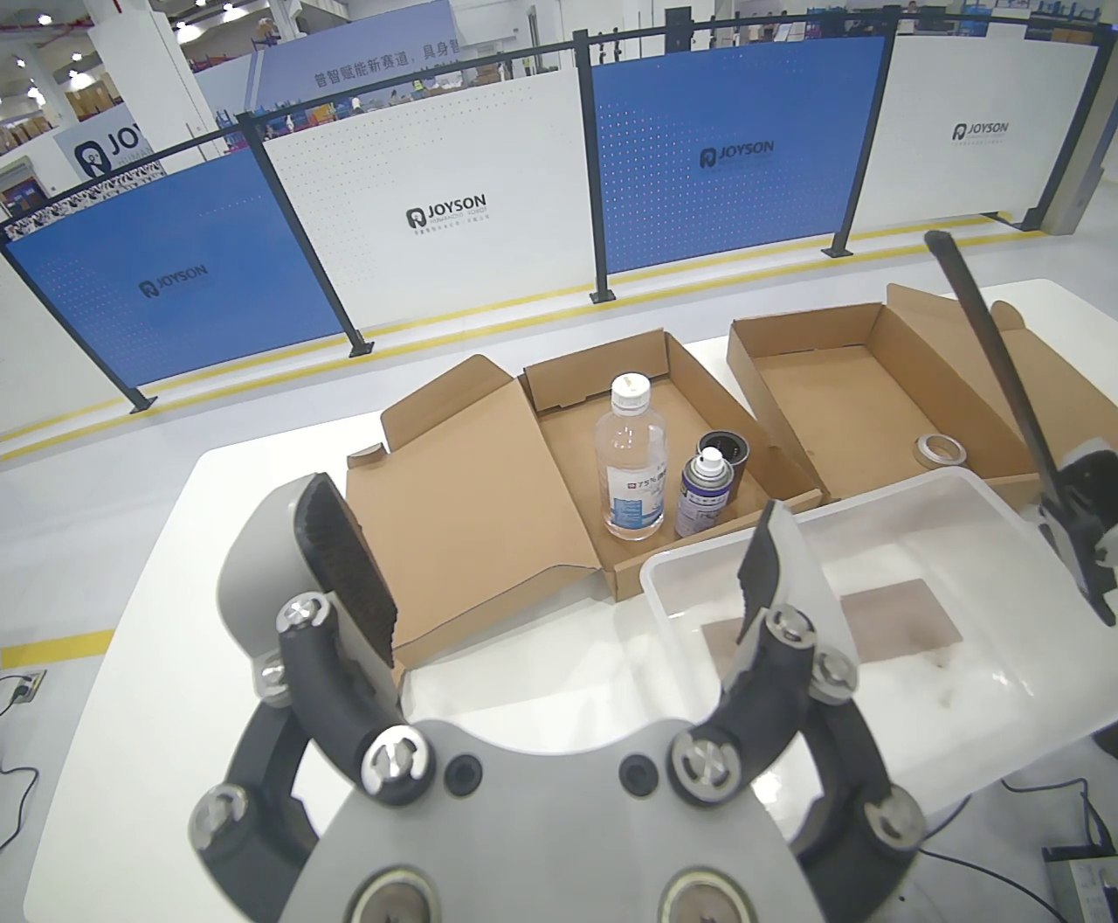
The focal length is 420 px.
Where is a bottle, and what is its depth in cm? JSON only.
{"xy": [631, 440], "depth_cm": 35.2}
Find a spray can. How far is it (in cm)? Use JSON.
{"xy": [708, 475], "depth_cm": 36.3}
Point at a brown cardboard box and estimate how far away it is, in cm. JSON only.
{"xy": [848, 385], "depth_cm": 54.7}
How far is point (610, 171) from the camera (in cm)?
203.3
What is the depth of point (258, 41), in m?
1.602
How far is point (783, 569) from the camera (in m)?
0.096
